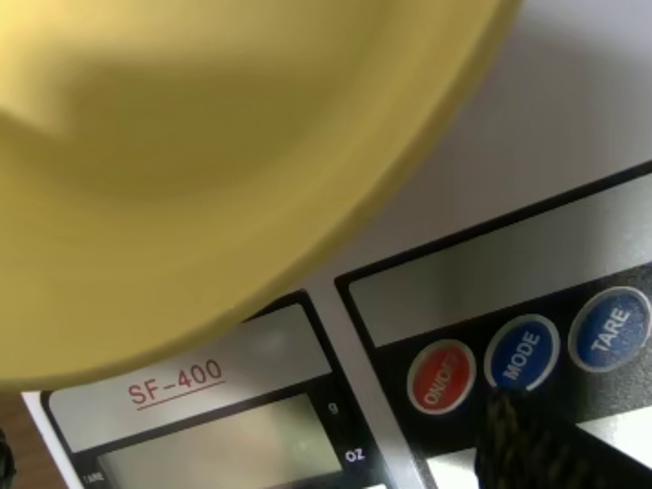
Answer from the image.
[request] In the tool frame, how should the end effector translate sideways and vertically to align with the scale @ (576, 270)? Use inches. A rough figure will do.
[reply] The in-plane displacement from the gripper axis to the scale @ (576, 270) amounts to 2 inches to the right and 1 inch up.
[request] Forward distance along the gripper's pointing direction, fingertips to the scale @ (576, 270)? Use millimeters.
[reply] Around 14 millimeters forward.
